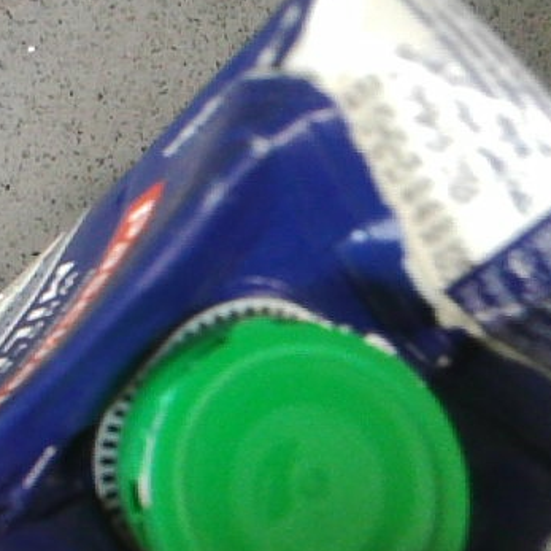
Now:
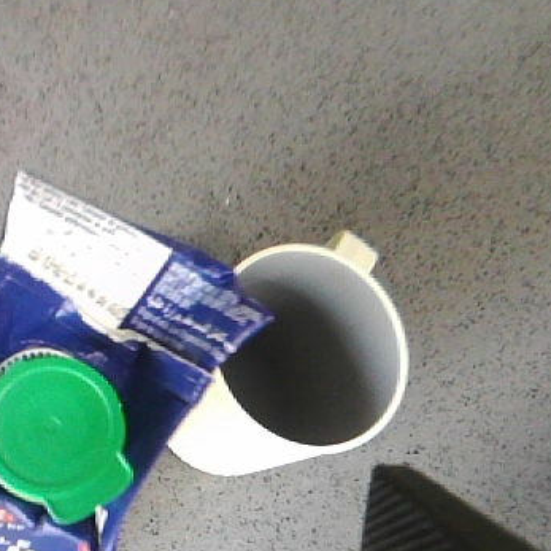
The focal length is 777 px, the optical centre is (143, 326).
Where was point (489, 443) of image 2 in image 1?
out of view
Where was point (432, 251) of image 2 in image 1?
out of view
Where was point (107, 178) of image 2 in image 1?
[177, 53]
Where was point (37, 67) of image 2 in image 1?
out of view
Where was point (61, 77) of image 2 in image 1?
out of view
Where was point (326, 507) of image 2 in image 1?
hidden
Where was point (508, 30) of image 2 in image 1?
out of view
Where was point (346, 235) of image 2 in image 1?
hidden
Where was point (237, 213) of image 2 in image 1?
hidden
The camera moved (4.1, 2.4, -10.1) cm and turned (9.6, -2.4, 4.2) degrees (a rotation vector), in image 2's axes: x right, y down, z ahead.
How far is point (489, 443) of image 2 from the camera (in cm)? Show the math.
Same point in image 1: out of view, so can't triangulate
Depth by eye: about 42.0 cm
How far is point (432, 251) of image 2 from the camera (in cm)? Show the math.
Same point in image 1: out of view, so can't triangulate
Depth by eye: about 45.2 cm
